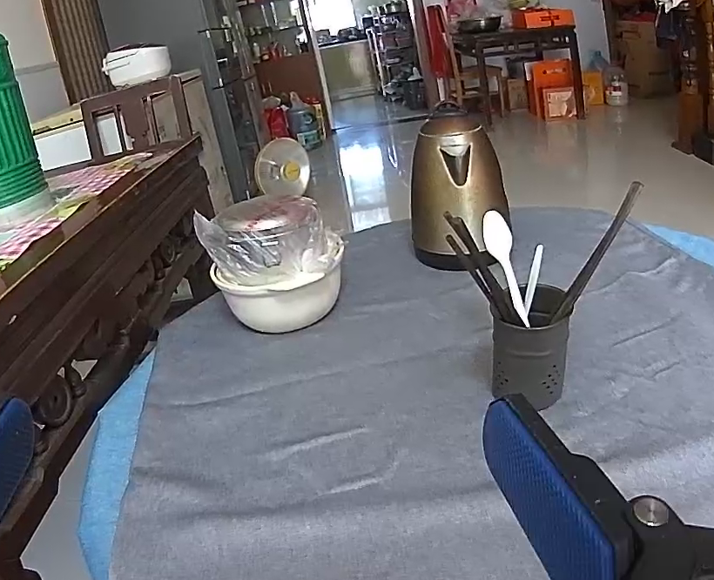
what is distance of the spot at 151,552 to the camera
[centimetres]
The depth is 38.9 centimetres.

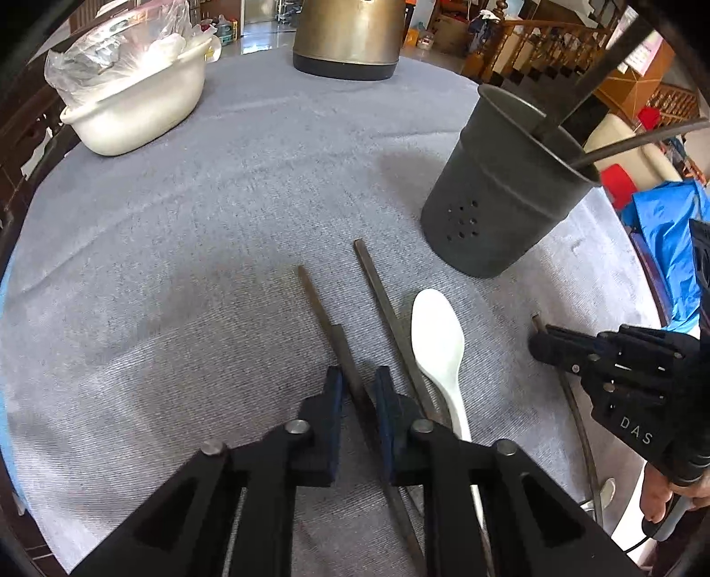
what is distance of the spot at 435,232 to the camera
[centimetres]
The depth is 16.4 centimetres.

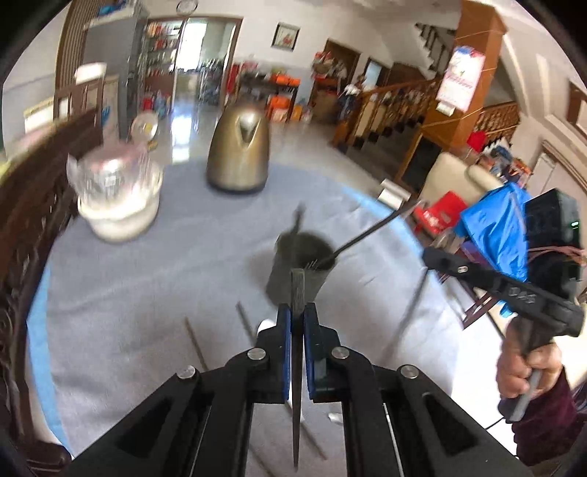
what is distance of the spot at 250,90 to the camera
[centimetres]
The depth is 312.6 centimetres.

